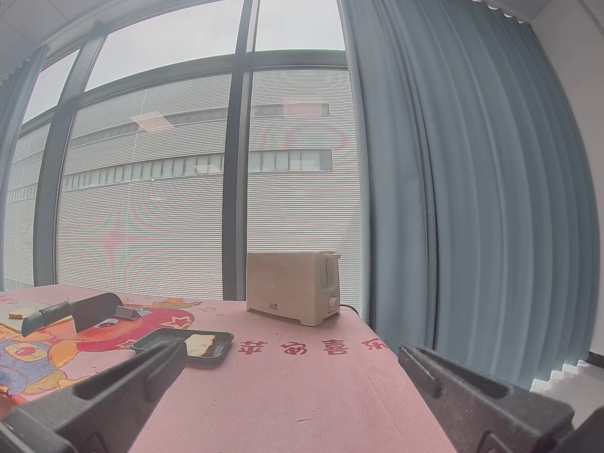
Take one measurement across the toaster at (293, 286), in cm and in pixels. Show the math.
Real size ≈ 15.2 cm
Endpoints: (293, 251), (293, 319)
Size in pixels = 319 - 251 = 68 px
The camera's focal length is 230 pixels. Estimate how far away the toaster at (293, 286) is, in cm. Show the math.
Distance from the camera = focal length * real size / size in pixels = 230 * 15.2 / 68 = 51.4 cm
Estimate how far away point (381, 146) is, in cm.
82.4
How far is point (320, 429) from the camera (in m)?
0.172
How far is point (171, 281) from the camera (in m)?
1.053
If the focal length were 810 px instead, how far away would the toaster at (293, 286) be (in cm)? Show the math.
Distance from the camera = focal length * real size / size in pixels = 810 * 15.2 / 68 = 181.1 cm
